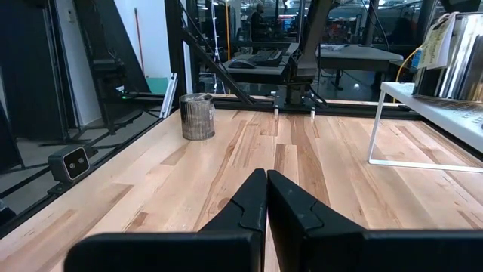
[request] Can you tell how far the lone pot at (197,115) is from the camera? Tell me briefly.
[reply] I'd say 0.542 meters.
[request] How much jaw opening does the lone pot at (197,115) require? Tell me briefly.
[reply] 0.072 meters or so.
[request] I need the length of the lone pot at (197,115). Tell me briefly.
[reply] I'd say 0.107 meters.
